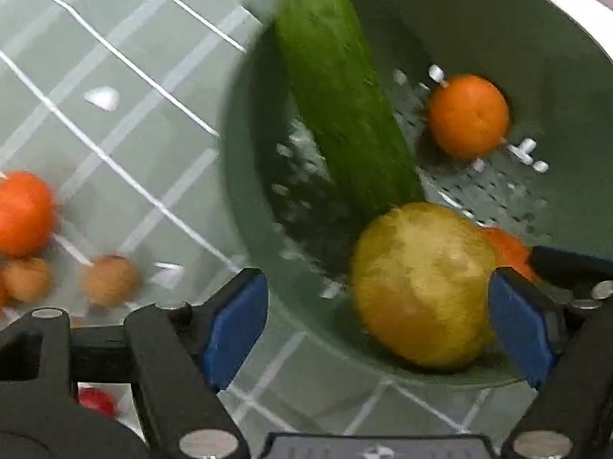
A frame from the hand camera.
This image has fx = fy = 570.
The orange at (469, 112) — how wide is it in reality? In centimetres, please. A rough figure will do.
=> Roughly 4 centimetres.
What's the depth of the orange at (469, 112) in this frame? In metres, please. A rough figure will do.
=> Roughly 0.29 metres.
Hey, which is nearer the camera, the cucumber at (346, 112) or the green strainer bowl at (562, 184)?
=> The cucumber.
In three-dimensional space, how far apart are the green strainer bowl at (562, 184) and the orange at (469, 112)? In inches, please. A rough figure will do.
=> Roughly 3 inches.
